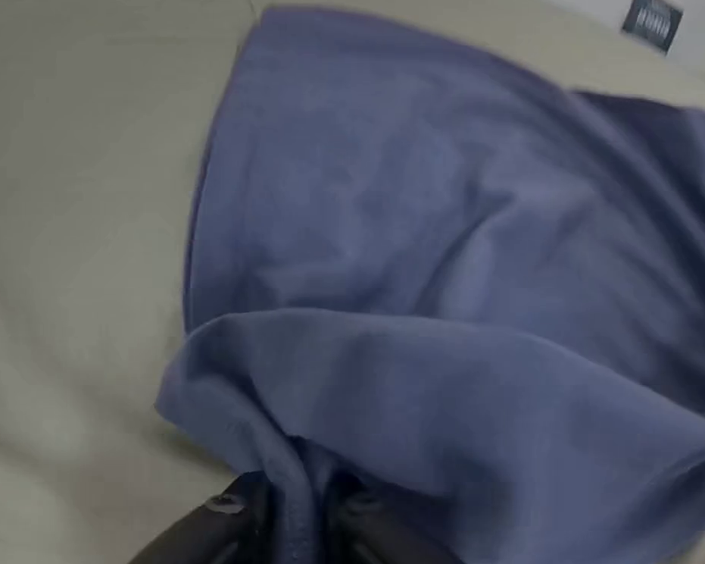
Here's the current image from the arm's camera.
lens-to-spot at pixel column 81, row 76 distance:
223 mm
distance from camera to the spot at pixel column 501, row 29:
426 mm
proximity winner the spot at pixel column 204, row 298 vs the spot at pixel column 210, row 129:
The spot at pixel column 204, row 298
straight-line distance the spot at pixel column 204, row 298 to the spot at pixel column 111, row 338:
38 mm
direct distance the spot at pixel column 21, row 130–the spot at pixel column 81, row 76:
62 mm
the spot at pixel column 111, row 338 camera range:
134 mm
